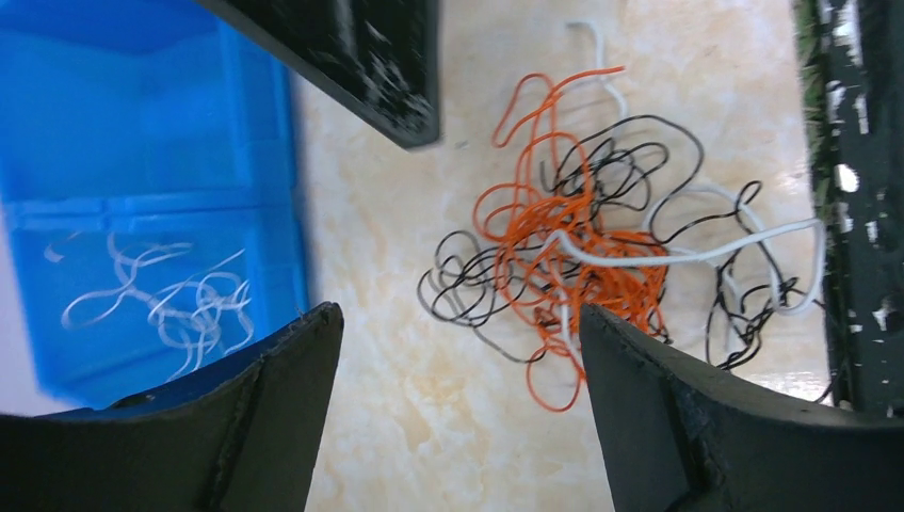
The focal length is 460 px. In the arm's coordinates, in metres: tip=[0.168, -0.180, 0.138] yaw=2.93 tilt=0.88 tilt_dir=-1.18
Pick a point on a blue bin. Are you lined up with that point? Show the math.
Blue bin: pixel (105, 360)
Where the gripper would land if lowered straight down: (576, 262)
Error right in the picture ≈ -0.406 m
Error up in the picture ≈ -0.124 m
Picture right, in the arm's axes = (cos(yaw), sin(yaw)) = (cos(2.93), sin(2.93)) = (-0.978, 0.210)
Picture up, in the arm's axes = (-sin(yaw), cos(yaw)) = (-0.210, -0.978)
Move = error right × picture right + error up × picture up = -0.406 × (-0.978, 0.210) + (-0.124) × (-0.210, -0.978) = (0.423, 0.036) m
New position = tip + move = (0.168, -0.180) + (0.423, 0.036) = (0.591, -0.144) m
Length of the move = √(0.423² + 0.036²) = 0.425 m
Lined up (within 0.02 m)? 0.425 ≥ 0.02, so no
